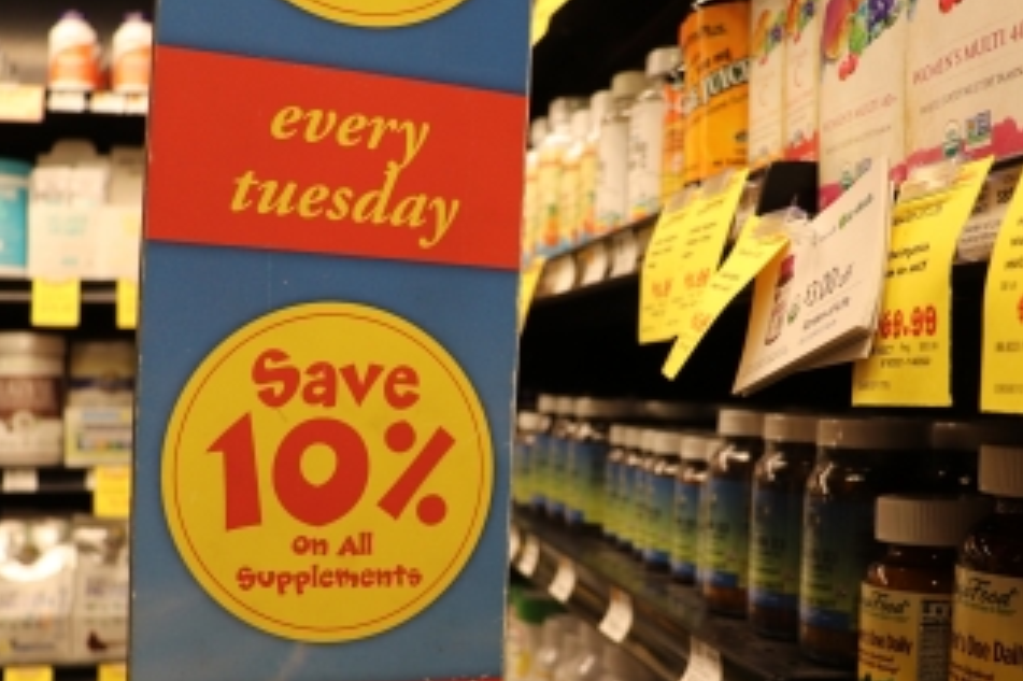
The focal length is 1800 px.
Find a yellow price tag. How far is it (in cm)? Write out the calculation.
Position in the image: (918, 298)
Endpoints: (892, 405), (960, 169)
Size in the image = √((960 − 892)² + (405 − 169)²) = 246 px
Actual size ≈ 8.3 cm
Distance from the camera = focal length × actual size ÷ size in the image = 1800 × 8.3 ÷ 246 = 60.7 cm
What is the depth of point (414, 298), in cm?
73.6
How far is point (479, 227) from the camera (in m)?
0.747
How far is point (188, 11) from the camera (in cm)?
69.8
